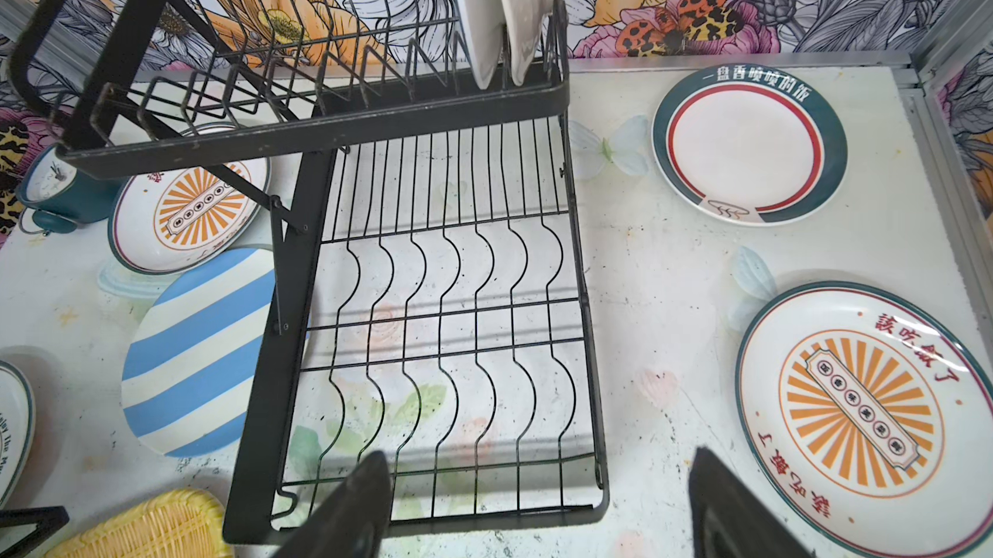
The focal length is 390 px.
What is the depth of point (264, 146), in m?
0.20
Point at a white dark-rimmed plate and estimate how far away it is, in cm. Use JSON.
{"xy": [181, 215], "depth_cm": 48.6}
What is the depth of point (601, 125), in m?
0.48
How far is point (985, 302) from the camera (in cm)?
37.9
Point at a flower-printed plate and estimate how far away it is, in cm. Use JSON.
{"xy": [867, 400], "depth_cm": 33.6}
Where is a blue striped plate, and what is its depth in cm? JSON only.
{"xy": [196, 344], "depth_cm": 41.9}
